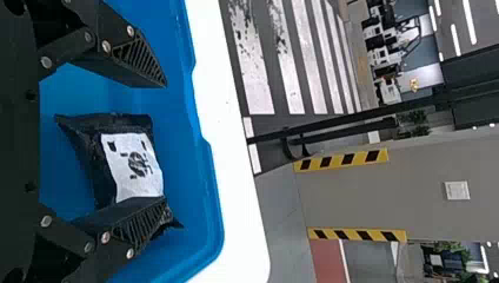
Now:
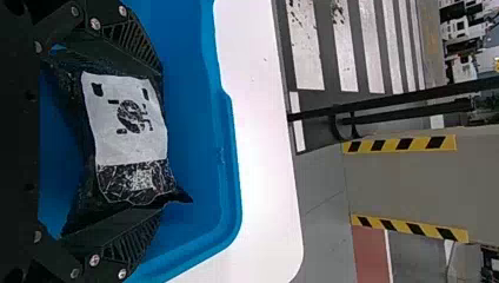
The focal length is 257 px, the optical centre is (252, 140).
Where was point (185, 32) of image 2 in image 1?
[171, 94]
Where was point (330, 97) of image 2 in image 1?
[280, 120]
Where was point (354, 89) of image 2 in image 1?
[301, 111]
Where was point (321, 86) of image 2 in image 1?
[271, 110]
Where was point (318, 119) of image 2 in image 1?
[271, 142]
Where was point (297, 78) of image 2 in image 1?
[249, 104]
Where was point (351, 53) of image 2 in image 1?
[295, 80]
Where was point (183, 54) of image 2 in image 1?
[169, 111]
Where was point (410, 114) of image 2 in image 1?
[350, 132]
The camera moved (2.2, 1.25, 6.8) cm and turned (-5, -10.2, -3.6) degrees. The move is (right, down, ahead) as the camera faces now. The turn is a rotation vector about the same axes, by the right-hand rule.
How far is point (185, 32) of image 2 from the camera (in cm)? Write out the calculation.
Match in image 1: (171, 94)
Lens distortion: small
Corrected for the turn = (171, 94) rotated by (5, 10.2, 3.6) degrees = (222, 69)
Disparity in x = 222 - 185 = 37 px
Pixels from centre = 222 - 252 = -30 px
Depth = (focal length · move right - pixels from centre · move ahead) / disparity = (257 · 2.2 - (-30) · 6.8) / 37 = (565.4 - (-204)) / 37 = 769.4 / 37 = 20.8 cm
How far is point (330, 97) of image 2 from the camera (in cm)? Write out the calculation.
Match in image 1: (280, 120)
Lens distortion: small
Corrected for the turn = (280, 120) rotated by (5, 10.2, 3.6) degrees = (330, 99)
Disparity in y = 99 - 97 = 2 px, too small to triangulate
Depth ≈ 214.9 cm
